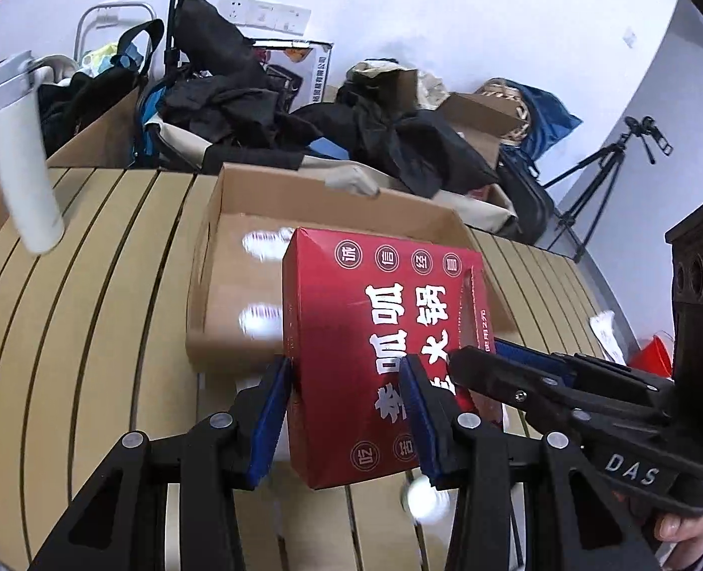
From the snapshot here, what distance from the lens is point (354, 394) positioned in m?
0.112

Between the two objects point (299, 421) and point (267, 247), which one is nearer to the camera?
point (299, 421)

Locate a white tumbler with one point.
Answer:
(20, 160)

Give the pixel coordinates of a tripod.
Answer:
[606, 164]

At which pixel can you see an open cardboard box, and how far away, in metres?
[226,284], 0.289 metres

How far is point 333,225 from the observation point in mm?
397

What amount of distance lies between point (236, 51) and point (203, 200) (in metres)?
0.415

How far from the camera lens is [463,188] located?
0.523 metres

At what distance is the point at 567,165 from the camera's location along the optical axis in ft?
3.454

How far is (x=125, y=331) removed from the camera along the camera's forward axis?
0.731 feet

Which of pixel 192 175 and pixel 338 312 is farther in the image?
pixel 192 175

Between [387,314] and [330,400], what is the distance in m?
0.044

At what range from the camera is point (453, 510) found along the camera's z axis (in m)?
0.221

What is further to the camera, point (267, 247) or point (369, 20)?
point (369, 20)

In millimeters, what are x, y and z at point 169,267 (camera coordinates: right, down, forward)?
(-187, -18, 280)

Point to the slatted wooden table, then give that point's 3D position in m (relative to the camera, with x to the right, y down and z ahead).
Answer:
[95, 315], at (-0.242, 0.029, 0.218)

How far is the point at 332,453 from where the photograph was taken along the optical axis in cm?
10.2

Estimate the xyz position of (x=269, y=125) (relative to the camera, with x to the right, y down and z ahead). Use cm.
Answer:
(-13.1, -25.7, 43.5)

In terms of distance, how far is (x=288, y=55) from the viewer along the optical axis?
60.9 centimetres

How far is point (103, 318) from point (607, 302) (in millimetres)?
2748

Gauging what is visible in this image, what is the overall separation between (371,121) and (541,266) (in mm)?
496
